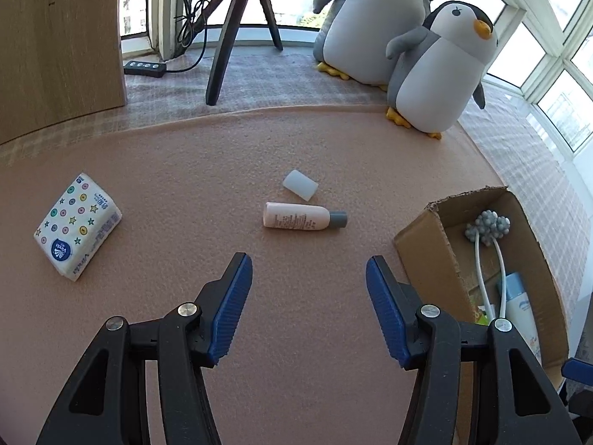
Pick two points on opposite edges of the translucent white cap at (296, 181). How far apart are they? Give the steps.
Actual size ≈ 3.1 cm
Opposite edges: (286, 175), (314, 194)
Size in the image = √((314 - 286)² + (194 - 175)²) = 34 px
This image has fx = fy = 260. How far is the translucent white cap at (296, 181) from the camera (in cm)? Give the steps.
Depth = focal length × actual size / size in the image = 260 × 3.1 / 34 = 23.7 cm
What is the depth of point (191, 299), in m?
0.168
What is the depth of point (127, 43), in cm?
29.5
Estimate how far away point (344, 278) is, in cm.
21.2
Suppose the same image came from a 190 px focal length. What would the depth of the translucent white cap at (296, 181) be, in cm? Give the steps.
Depth = focal length × actual size / size in the image = 190 × 3.1 / 34 = 17.3 cm
